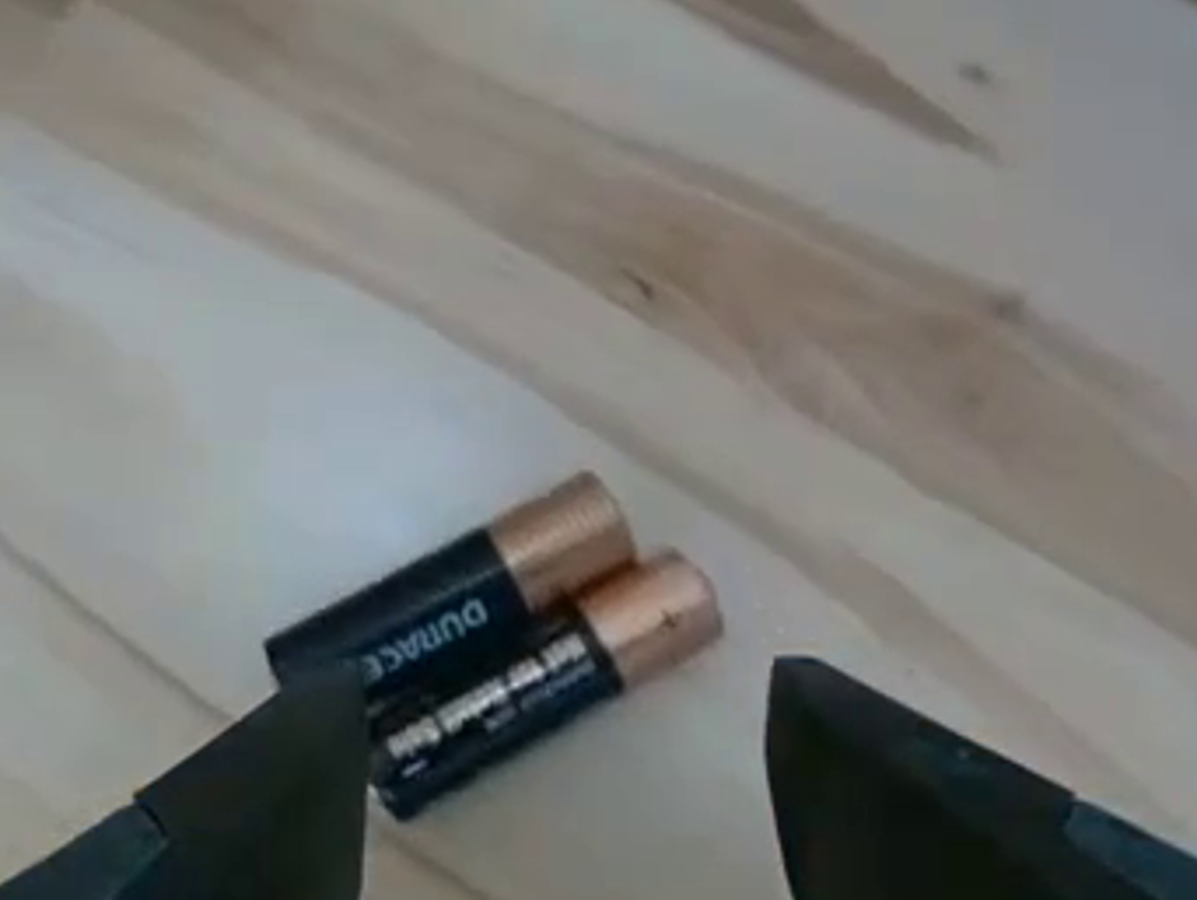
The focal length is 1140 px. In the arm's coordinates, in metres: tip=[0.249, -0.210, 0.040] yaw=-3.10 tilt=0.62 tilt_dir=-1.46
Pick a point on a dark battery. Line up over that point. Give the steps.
Dark battery: at (442, 618)
Going straight down, the gripper lands at: (553, 732)
Gap right in the picture ≈ -0.013 m
Gap up in the picture ≈ 0.014 m
Picture right, in the arm's axes = (cos(yaw), sin(yaw)) = (cos(-3.10), sin(-3.10)) = (-0.999, -0.042)
Picture up, in the arm's axes = (-sin(yaw), cos(yaw)) = (0.042, -0.999)
Move = gap right × picture right + gap up × picture up = -0.013 × (-0.999, -0.042) + 0.014 × (0.042, -0.999) = (0.014, -0.013) m
Target = tip + move = (0.249, -0.210) + (0.014, -0.013) = (0.263, -0.223) m
Length of the move = √(0.014² + (-0.013)²) = 0.019 m
Lined up to begin with (within 0.02 m)? 0.019 < 0.02, so yes
